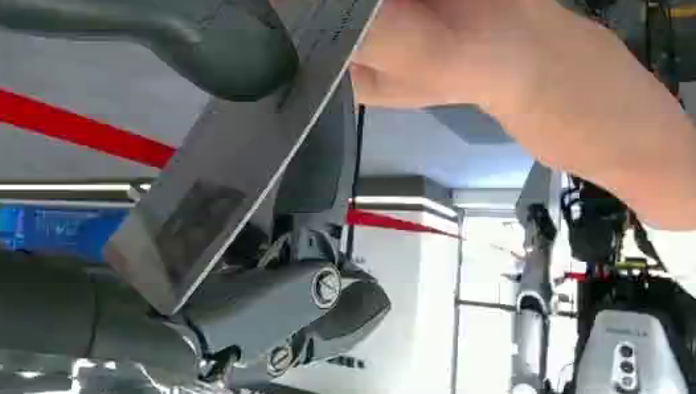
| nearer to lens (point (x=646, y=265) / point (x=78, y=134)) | point (x=78, y=134) |
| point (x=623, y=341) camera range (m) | 1.70 |
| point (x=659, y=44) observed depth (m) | 1.83 |
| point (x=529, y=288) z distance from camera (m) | 1.94 |
